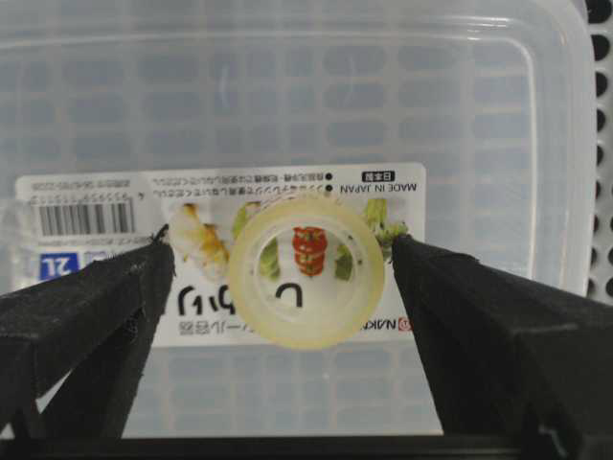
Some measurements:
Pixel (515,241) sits 17.8 cm from the camera.
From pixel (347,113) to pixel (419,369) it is 8.0 cm.
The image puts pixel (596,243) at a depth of 17.7 cm.
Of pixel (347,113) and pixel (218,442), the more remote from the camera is pixel (347,113).
